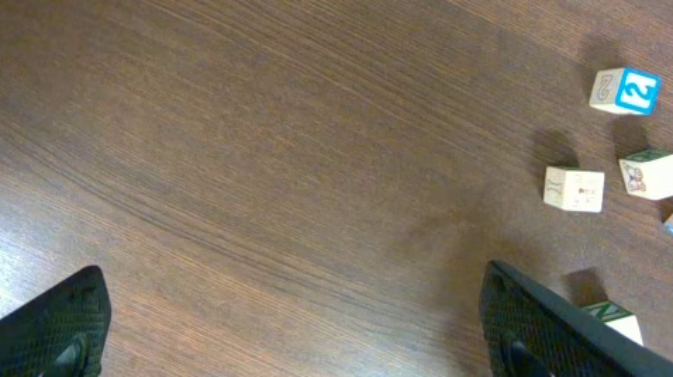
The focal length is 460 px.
How big is the sideways gap from the hand to the green-printed block at [614, 310], and which way? Use mm. right 255mm
What is the remaining forward travel for the fingers to reach the green-printed block at [614, 310]? Use mm. about 193mm
How big a vertical shift, in the end effector's frame, aims the gripper at the green-printed block at [614, 310]? Use mm. down 220mm
